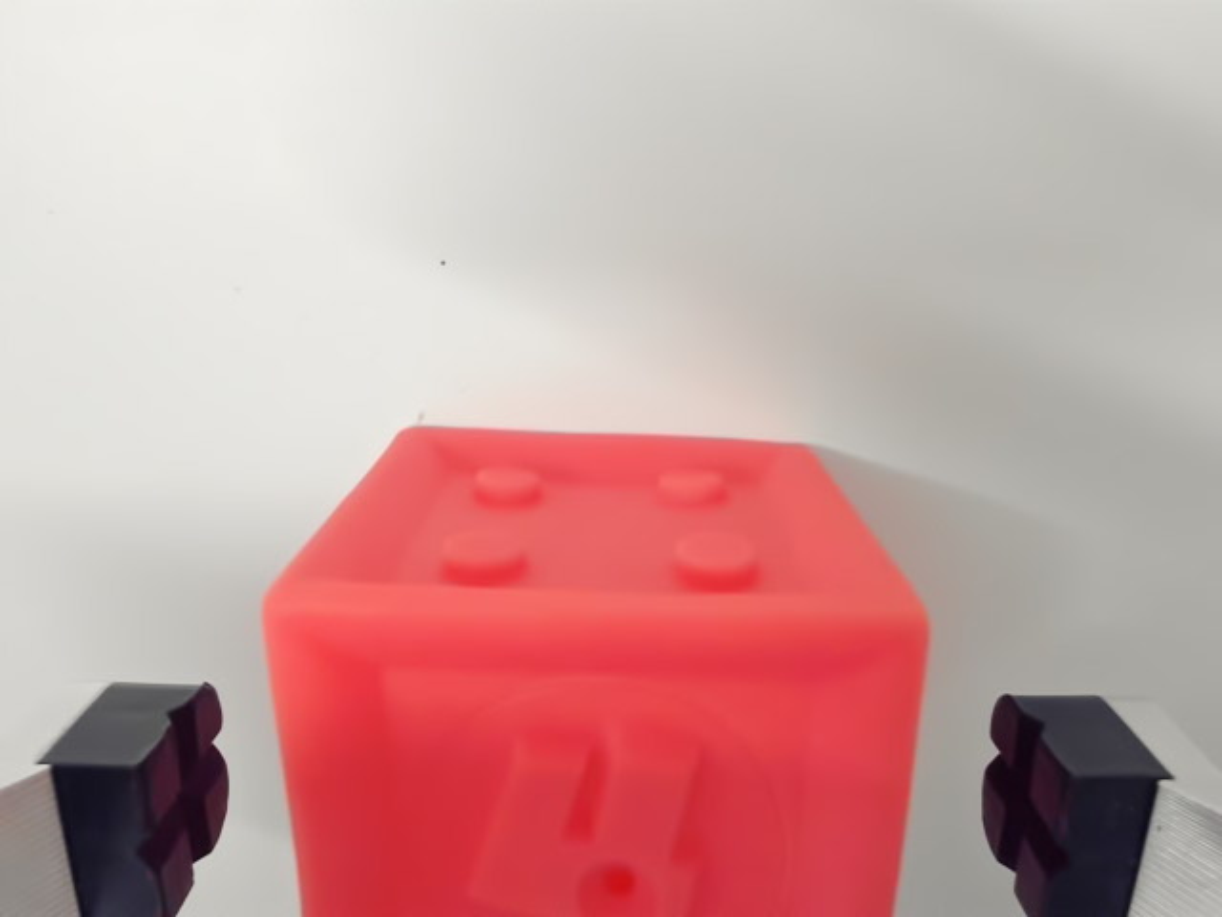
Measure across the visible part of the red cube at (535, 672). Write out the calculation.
True span: about 5.3 cm
Endpoints: (272, 672), (921, 672)
Span in the image = 921 - 272 = 649 px
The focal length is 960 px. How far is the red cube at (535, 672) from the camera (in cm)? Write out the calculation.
Depth = focal length * true span / span in the image = 960 * 5.3 / 649 = 7.8 cm
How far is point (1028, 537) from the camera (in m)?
0.130
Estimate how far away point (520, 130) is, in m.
0.115
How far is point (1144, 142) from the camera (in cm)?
11.6
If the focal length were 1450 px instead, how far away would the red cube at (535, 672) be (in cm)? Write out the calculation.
Depth = focal length * true span / span in the image = 1450 * 5.3 / 649 = 11.8 cm
